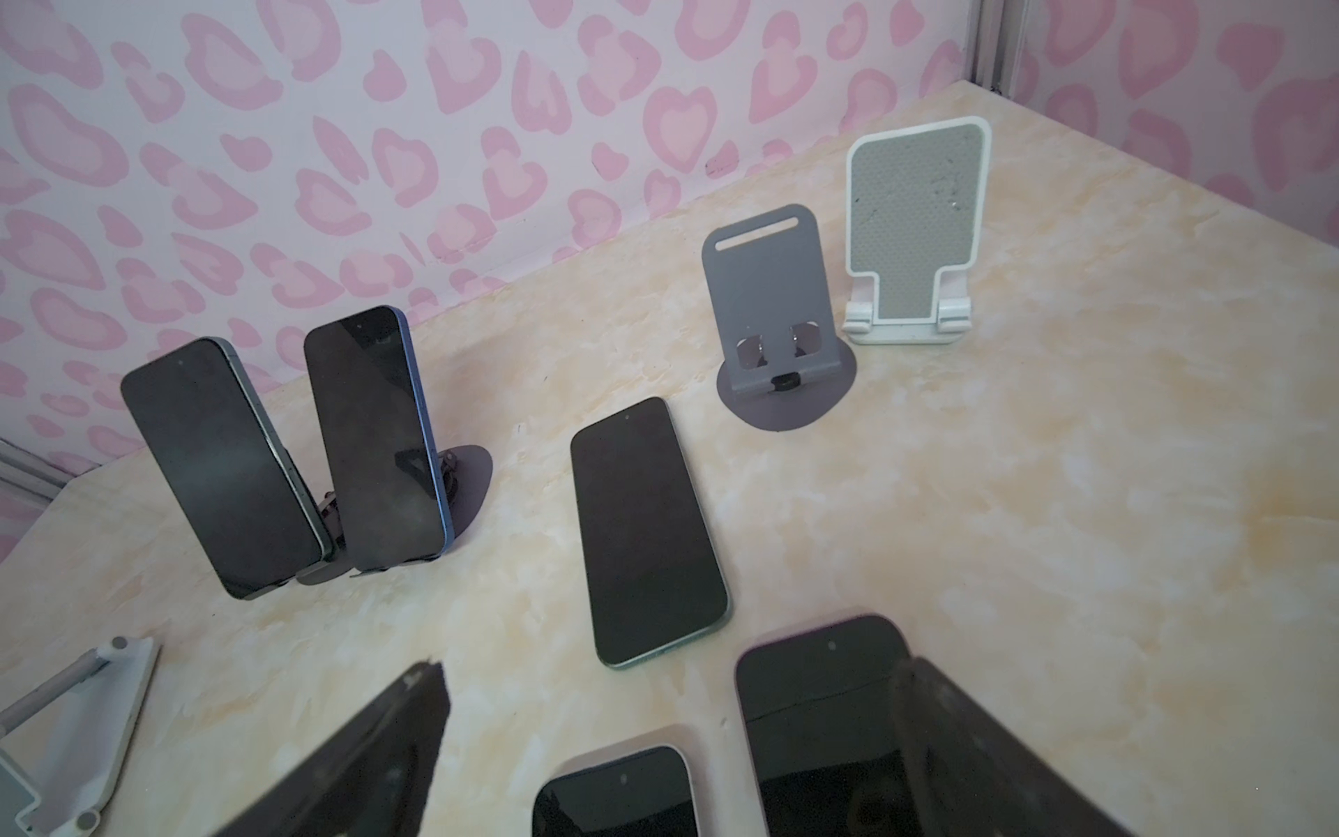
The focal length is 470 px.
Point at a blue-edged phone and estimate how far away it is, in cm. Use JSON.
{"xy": [360, 350], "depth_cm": 28.8}
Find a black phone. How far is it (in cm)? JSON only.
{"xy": [653, 570], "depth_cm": 24.4}
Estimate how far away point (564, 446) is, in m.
0.330
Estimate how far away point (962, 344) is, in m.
0.272
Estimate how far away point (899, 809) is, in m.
0.159
